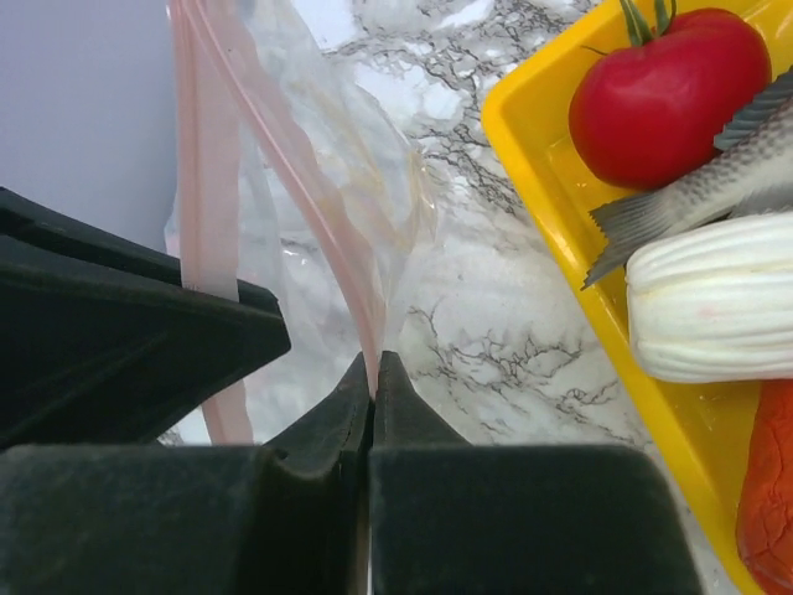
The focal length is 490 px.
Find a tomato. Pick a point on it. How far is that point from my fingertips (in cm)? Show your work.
Where the fingertips would meet: at (379, 364), depth ≈ 14.9 cm
Tomato: at (651, 105), depth ≈ 18.9 cm
Ahead = object depth − fingertip depth = 18.9 − 14.9 = 4.0 cm
Right of the fingertips ≈ 10.5 cm
Down from the fingertips ≈ -9.6 cm
Straight-line distance = √(ahead² + right² + down²) = √(4.0² + 10.5² + (-9.6)²) = 14.8 cm
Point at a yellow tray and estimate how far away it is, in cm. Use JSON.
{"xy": [700, 424], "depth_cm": 19.9}
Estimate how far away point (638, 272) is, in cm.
16.7
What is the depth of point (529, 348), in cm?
28.0
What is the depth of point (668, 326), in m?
0.158
